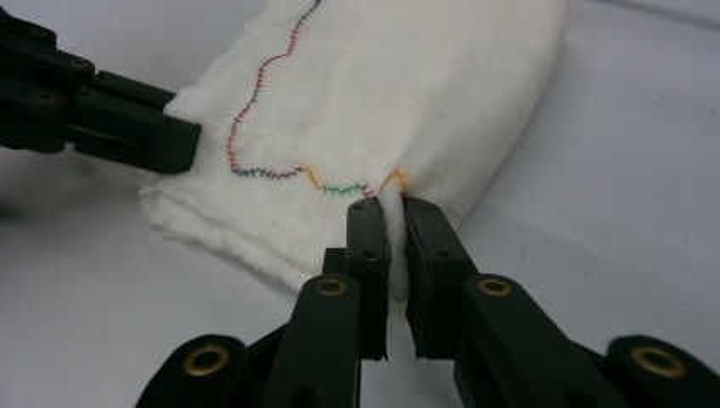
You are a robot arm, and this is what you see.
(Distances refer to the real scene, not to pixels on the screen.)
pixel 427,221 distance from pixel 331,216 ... 3 centimeters
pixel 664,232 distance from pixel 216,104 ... 16 centimeters
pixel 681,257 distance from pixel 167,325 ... 17 centimeters
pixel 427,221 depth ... 9 centimeters
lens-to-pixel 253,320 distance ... 13 centimeters
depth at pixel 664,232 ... 11 centimeters
